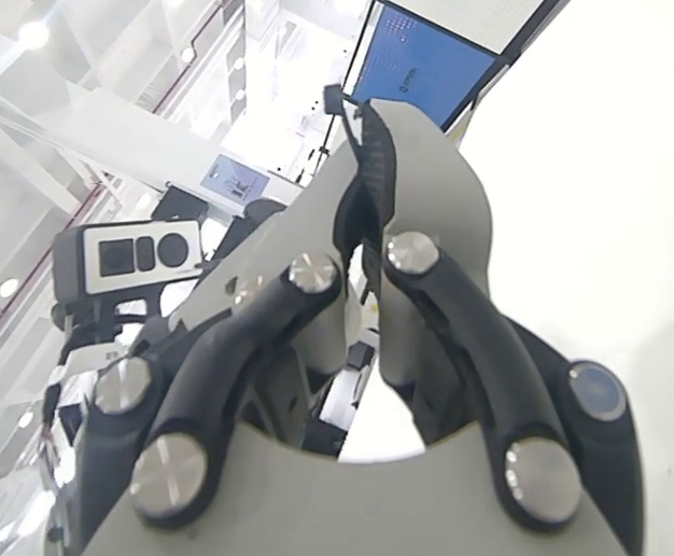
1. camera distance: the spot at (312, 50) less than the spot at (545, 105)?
no
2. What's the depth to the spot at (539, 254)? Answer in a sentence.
It's 1.1 feet away.
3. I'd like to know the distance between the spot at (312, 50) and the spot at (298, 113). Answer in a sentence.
That's roughly 3.4 feet.
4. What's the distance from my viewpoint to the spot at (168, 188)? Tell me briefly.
16.4 feet.
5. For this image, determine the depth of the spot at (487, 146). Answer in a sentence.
It's about 1.8 feet away.
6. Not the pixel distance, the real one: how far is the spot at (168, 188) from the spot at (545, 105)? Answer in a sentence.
I'd say 16.4 feet.
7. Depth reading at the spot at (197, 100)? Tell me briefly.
Around 24.1 feet.
